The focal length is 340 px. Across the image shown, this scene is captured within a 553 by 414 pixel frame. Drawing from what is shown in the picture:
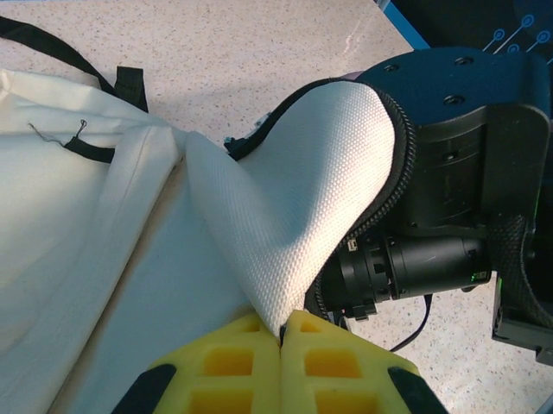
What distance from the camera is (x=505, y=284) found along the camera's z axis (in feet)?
0.448

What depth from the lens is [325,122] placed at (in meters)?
0.103

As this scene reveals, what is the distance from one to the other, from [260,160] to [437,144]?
0.198 feet

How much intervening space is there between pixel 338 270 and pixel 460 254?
0.058 meters

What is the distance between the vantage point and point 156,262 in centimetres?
18.2

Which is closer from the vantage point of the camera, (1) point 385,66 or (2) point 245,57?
(1) point 385,66

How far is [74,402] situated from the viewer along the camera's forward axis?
0.687 feet

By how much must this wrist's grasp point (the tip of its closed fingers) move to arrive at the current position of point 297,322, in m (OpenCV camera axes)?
(0.004, -0.007, -0.013)

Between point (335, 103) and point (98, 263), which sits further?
point (98, 263)

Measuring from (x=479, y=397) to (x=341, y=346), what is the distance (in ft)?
1.276

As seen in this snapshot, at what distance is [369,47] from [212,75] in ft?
1.016

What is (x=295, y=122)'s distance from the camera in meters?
0.117

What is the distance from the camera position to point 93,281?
0.795 feet

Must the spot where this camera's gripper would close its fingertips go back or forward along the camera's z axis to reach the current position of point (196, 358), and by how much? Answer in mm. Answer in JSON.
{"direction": "back", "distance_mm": 27}

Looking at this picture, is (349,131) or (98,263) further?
(98,263)

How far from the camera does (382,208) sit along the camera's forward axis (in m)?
0.105

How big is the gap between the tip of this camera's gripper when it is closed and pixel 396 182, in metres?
0.056

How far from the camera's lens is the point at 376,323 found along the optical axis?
1.177ft

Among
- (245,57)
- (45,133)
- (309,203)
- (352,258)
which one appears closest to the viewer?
(309,203)

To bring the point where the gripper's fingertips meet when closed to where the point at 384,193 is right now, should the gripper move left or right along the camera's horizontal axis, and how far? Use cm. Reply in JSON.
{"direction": "right", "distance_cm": 3.1}

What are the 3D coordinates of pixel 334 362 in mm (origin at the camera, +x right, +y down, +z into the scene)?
(12, 33, 70)

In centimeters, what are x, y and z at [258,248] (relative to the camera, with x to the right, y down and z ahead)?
(-0.4, 1.1, 8.5)

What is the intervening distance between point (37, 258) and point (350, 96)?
287 mm

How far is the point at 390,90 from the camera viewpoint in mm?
128

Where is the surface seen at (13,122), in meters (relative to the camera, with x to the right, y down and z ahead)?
(-0.243, -0.078, 0.308)

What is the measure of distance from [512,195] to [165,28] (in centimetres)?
49.2

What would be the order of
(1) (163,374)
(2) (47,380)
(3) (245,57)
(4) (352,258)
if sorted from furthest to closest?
(3) (245,57) → (2) (47,380) → (4) (352,258) → (1) (163,374)
